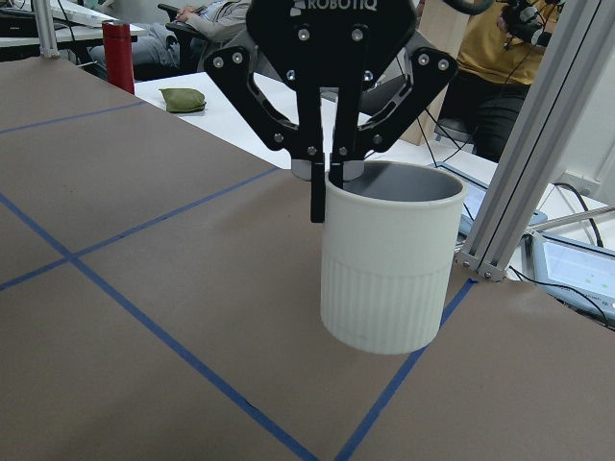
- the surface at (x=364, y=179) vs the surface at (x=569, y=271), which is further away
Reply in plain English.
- That would be the surface at (x=569, y=271).
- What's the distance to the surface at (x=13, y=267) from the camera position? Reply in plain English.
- Roughly 528 mm from the viewpoint.
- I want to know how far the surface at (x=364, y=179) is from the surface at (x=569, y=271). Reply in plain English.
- ~701 mm
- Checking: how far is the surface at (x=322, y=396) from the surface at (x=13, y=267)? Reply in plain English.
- About 394 mm, straight-line.
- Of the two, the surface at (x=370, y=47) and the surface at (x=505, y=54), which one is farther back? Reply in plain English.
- The surface at (x=505, y=54), I'd say.
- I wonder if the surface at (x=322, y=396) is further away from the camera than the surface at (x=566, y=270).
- no
